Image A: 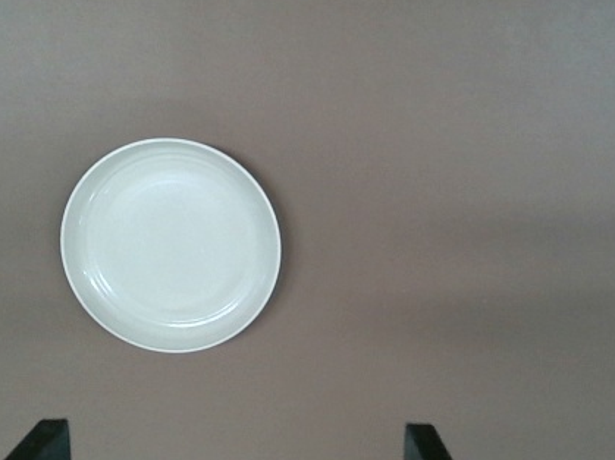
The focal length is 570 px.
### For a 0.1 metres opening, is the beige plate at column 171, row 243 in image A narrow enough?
No

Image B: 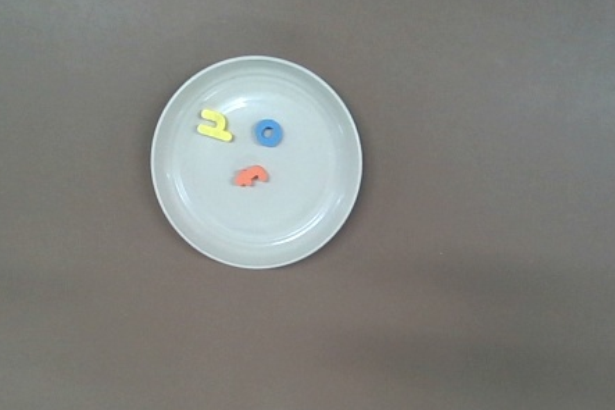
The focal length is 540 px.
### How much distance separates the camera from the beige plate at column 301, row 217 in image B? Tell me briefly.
Roughly 0.540 metres from the viewpoint.

